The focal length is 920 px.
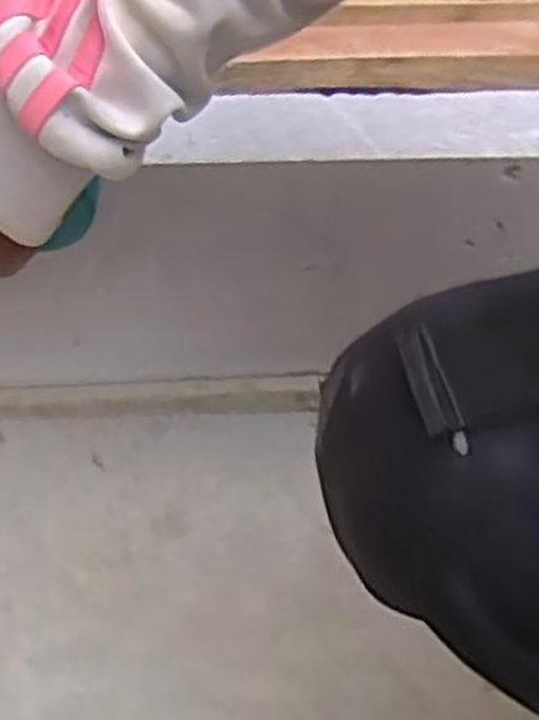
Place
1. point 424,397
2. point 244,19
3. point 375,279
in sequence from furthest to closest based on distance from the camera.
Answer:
point 375,279
point 244,19
point 424,397

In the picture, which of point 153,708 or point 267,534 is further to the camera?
point 267,534

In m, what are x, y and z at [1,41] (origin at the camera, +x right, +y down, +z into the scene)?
(-0.106, -0.126, 0.350)

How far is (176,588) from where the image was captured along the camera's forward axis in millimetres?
618

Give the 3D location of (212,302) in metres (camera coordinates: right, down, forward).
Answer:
(-0.040, -0.041, 0.639)

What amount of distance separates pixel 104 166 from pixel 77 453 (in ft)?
1.116

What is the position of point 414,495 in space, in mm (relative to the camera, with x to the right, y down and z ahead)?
(41, 38, 275)

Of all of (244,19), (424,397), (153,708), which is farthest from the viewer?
(153,708)

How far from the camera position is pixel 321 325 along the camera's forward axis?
2.196ft

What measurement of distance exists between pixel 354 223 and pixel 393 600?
33.0cm

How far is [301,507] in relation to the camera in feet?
2.183

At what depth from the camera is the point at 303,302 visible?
0.653 meters

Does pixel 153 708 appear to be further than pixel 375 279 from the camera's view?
No

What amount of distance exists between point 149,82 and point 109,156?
0.035 m

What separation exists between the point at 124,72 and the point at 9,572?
0.369m

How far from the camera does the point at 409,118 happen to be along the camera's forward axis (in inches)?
23.48

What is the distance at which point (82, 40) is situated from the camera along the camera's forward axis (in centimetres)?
36.4

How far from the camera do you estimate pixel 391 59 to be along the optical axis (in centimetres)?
87.3

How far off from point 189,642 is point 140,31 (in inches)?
15.30

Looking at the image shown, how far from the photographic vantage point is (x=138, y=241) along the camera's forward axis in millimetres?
583

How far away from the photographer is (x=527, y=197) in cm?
59.9

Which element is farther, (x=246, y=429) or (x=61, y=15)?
(x=246, y=429)

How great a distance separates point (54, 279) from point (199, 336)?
0.384 feet
